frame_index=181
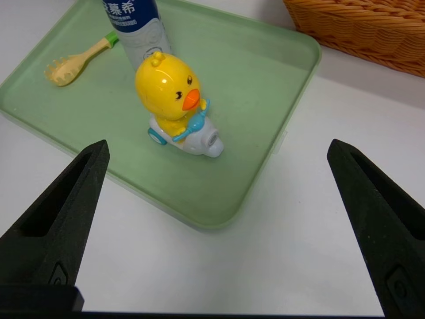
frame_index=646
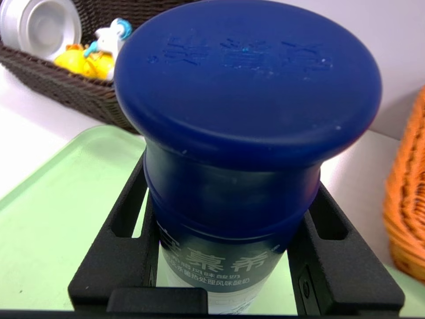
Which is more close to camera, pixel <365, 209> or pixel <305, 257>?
pixel <305, 257>
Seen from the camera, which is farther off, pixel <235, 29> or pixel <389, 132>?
pixel <389, 132>
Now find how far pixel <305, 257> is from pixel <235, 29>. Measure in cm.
6.1
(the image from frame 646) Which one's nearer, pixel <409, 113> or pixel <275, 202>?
pixel <275, 202>
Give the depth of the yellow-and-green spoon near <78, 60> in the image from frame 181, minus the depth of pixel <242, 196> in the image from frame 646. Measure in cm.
32.5
